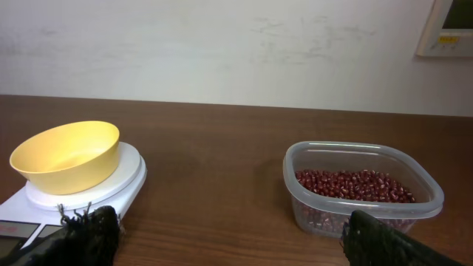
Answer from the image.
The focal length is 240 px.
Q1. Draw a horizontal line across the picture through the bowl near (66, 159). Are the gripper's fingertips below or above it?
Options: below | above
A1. below

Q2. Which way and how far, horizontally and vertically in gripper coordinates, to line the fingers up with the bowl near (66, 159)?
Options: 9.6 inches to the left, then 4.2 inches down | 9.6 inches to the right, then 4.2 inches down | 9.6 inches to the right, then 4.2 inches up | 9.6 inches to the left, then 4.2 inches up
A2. 9.6 inches to the left, then 4.2 inches down

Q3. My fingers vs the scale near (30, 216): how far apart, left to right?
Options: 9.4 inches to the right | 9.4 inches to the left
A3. 9.4 inches to the left

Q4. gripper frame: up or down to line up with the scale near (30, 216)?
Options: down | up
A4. down

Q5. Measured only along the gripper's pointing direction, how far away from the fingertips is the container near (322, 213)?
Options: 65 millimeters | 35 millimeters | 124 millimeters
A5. 124 millimeters

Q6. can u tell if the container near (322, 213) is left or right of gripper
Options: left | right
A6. right

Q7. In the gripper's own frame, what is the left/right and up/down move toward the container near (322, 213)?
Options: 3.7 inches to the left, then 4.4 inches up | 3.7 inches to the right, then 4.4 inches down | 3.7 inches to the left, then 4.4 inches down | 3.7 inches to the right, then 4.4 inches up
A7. 3.7 inches to the right, then 4.4 inches down

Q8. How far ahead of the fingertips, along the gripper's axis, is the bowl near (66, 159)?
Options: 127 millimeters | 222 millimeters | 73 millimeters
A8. 222 millimeters

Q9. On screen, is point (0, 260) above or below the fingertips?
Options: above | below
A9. below

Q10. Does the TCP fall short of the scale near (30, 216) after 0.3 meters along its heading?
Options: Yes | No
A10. No

